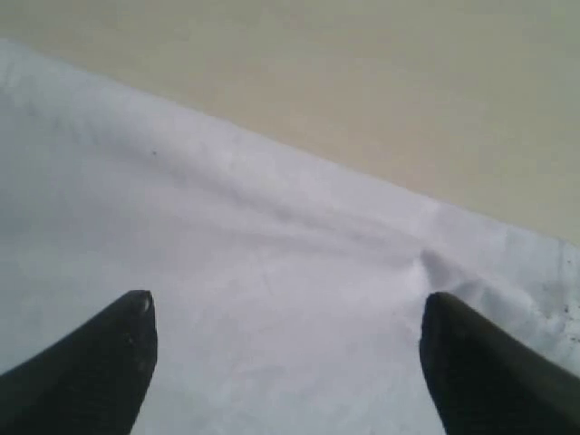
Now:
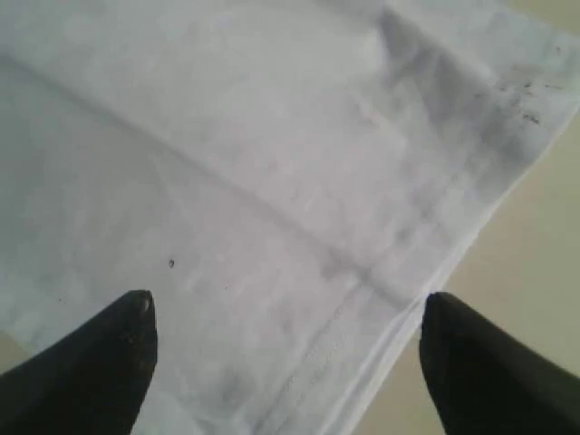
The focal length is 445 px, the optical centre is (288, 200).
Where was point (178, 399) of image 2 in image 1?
out of view
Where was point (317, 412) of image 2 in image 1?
out of view
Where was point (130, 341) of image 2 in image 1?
on the gripper
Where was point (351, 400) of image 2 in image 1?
out of view
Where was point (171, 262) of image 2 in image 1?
hidden
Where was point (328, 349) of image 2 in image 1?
out of view
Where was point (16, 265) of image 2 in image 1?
out of view
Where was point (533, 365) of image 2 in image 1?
on the gripper
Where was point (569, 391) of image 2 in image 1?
on the gripper
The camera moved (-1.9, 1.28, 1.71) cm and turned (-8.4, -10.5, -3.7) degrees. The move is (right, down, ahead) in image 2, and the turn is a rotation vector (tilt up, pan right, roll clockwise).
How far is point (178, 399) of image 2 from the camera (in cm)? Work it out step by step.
In image 1: out of view, so can't triangulate
Estimated depth ≈ 20.6 cm
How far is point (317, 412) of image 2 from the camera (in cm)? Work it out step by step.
In image 1: out of view, so can't triangulate
Estimated depth ≈ 19.8 cm
